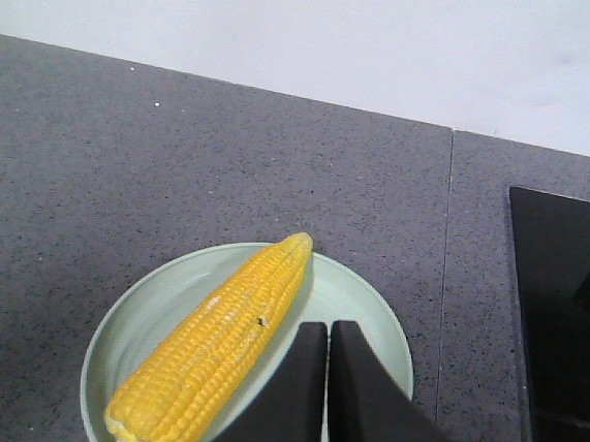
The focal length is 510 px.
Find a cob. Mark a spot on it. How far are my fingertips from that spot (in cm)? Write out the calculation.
Where the fingertips would meet: at (331, 359), depth ≈ 12.0 cm
Cob: at (163, 407), depth ≈ 26.2 cm
Forward = object depth - fingertip depth = 26.2 - 12.0 = 14.2 cm
Right of the fingertips ≈ -8.5 cm
Down from the fingertips ≈ 5.9 cm
Straight-line distance = √(forward² + right² + down²) = √(14.2² + (-8.5)² + 5.9²) = 17.6 cm
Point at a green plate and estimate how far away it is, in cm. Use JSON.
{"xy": [334, 293], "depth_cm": 37.6}
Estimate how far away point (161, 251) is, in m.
0.405
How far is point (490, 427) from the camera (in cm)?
32.6
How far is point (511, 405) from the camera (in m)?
0.341
